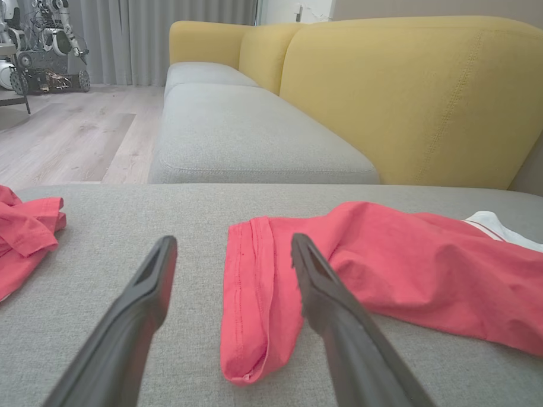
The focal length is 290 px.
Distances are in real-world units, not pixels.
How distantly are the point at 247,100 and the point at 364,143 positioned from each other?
1.699 feet

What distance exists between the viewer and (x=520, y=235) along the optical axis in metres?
0.447

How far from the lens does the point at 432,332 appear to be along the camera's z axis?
0.862ft

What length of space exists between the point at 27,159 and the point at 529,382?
5.812 feet

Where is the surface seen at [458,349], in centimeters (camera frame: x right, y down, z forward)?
(15.7, 12.3, 25.3)

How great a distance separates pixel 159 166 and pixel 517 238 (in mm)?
636

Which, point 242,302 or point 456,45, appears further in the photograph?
point 456,45

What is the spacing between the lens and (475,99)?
65.0 centimetres

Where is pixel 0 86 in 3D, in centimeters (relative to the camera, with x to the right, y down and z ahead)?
(-265.1, -117.2, 249.9)

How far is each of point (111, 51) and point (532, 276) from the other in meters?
3.929

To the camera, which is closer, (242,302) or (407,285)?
(242,302)

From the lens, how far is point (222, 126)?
0.803 meters

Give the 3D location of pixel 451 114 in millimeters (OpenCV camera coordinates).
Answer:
(379, -187, 668)

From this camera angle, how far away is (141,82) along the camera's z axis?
3.372 meters

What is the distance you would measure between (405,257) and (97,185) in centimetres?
43.3

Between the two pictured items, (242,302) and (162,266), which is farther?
(242,302)

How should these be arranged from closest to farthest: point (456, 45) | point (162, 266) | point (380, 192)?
point (162, 266) < point (380, 192) < point (456, 45)

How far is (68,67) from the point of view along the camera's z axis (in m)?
2.701

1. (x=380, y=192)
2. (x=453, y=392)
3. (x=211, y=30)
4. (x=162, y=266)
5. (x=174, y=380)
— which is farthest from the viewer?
(x=211, y=30)

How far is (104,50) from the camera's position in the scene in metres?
3.093

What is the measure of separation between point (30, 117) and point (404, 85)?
2.330 metres

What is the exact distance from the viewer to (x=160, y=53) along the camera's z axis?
3.294m

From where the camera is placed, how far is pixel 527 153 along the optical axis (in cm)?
77.2
